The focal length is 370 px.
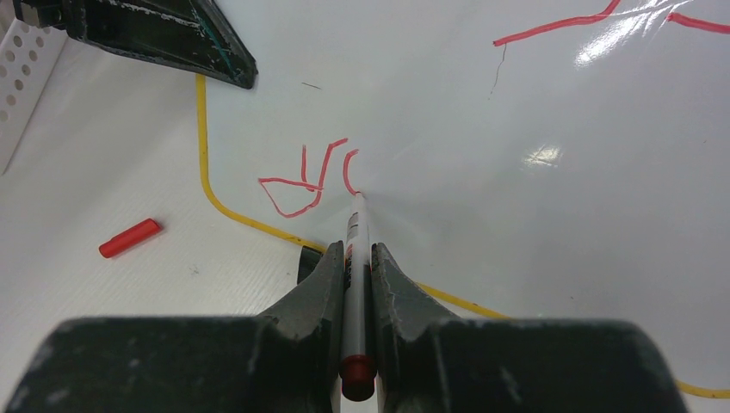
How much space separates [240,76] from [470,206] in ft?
0.490

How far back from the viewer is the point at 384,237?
0.242 meters

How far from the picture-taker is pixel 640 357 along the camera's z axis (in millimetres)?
32

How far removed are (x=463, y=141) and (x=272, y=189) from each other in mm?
130

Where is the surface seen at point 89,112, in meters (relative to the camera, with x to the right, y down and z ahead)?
(-0.235, -0.082, 0.317)

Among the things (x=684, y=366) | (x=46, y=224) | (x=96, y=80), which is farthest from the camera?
(x=96, y=80)

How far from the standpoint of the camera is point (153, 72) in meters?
0.332

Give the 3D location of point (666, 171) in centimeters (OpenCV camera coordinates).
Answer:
(14.5, -1.7, 17.6)

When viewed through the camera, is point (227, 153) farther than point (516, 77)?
Yes

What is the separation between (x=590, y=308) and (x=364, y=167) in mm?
159

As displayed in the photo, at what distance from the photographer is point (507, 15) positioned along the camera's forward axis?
0.544 ft

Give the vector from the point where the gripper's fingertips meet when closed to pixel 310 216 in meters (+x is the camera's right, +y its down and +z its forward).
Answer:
(-0.034, -0.011, 0.104)

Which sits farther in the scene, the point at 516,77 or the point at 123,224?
the point at 123,224

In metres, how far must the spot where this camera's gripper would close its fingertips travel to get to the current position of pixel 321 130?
0.098

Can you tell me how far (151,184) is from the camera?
11.51 inches

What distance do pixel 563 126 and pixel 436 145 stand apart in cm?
6.2

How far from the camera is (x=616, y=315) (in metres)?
0.216

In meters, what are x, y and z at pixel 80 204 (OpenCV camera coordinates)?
(-0.219, -0.003, 0.286)

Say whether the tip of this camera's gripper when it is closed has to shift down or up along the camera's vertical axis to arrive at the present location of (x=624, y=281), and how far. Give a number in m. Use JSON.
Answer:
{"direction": "down", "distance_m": 0.025}

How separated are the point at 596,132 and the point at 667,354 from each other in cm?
14.5

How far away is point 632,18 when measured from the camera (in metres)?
0.153

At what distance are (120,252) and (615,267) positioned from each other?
0.326 metres

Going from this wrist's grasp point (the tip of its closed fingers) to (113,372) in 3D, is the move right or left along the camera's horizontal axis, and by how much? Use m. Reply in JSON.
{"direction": "left", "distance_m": 0.020}

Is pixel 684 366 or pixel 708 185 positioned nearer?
pixel 708 185

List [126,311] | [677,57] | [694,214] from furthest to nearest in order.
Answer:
[126,311] > [694,214] > [677,57]

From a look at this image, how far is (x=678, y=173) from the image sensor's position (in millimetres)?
174

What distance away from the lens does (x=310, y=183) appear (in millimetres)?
242
